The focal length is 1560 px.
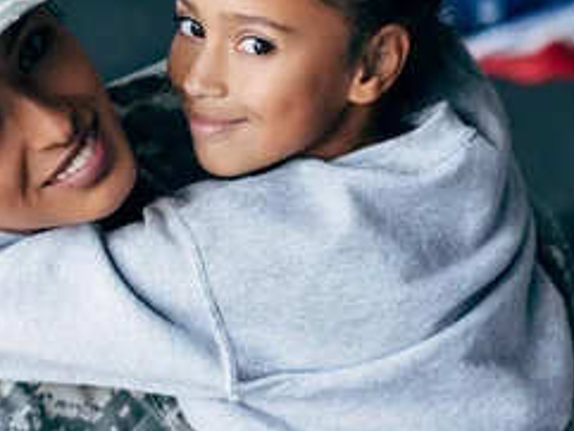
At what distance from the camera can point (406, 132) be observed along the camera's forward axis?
1236 millimetres

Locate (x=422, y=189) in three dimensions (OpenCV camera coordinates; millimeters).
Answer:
(100, -19, 1148)

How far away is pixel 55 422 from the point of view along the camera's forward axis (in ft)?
3.71

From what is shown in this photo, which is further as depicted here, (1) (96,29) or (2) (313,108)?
(1) (96,29)

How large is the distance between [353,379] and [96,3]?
115 centimetres

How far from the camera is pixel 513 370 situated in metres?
1.21

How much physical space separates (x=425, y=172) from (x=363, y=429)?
19 centimetres

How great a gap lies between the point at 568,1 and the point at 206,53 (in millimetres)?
1253

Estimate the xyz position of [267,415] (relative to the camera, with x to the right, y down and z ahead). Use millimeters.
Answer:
(-13, 144, 1138)

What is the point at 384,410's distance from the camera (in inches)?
45.0

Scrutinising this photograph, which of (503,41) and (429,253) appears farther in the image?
(503,41)

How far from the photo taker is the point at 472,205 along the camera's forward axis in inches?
46.6

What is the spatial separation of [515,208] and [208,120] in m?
0.27

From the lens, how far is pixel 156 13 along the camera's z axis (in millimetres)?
2171

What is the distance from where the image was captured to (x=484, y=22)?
2.29 metres

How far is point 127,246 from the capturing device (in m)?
1.09

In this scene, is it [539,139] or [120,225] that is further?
[539,139]

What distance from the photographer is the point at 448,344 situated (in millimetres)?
1152

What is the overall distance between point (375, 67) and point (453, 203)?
0.13m

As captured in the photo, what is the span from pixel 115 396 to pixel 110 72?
1043mm

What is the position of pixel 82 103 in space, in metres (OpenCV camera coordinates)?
(-0.14, -0.08, 1.08)
